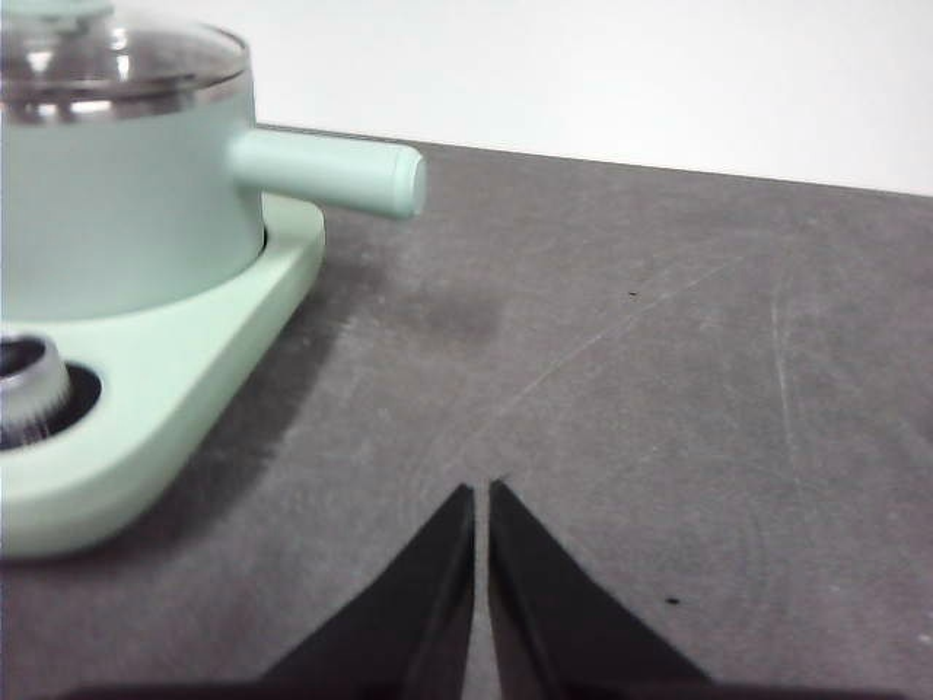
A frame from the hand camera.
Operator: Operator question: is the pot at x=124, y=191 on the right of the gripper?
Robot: no
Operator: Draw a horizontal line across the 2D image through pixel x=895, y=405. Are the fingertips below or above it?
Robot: below
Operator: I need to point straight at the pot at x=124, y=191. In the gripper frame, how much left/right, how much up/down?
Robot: 13.8 centimeters to the left, 3.6 centimeters up
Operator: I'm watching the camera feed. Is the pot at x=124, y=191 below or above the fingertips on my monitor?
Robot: above
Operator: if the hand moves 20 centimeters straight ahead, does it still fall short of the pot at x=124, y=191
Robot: no
